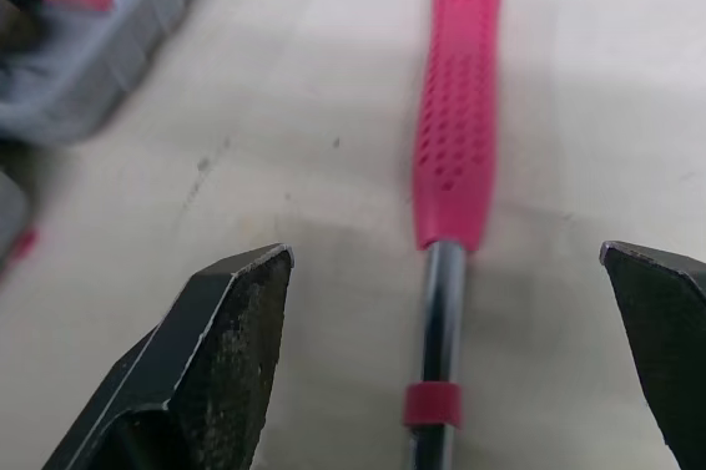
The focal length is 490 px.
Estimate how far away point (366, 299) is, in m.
0.11
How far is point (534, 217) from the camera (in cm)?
12.1
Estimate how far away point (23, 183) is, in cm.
13.1
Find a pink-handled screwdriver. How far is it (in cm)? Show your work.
Position in the image: (455, 140)
Edges: (415, 228), (481, 231)
Size in the image = √((481 - 415)² + (231 - 228)²) = 66 px
Real size ≈ 1.6 cm
Depth = focal length · real size / size in the image = 490 · 1.6 / 66 = 11.9 cm
